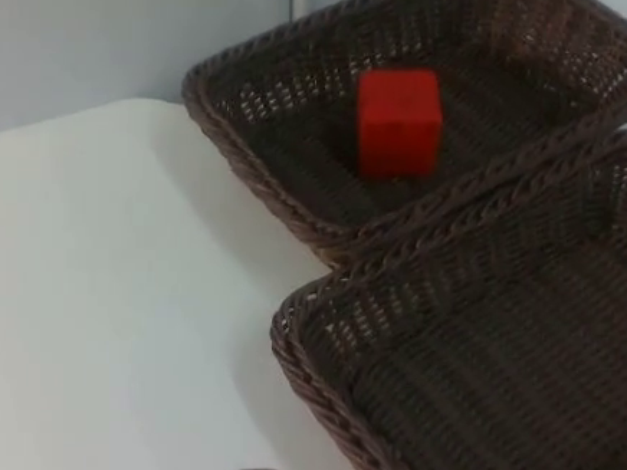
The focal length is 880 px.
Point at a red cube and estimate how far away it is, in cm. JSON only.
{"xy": [400, 117], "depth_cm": 55.1}
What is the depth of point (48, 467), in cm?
49.3
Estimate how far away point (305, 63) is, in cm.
61.5
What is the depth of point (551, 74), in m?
0.64
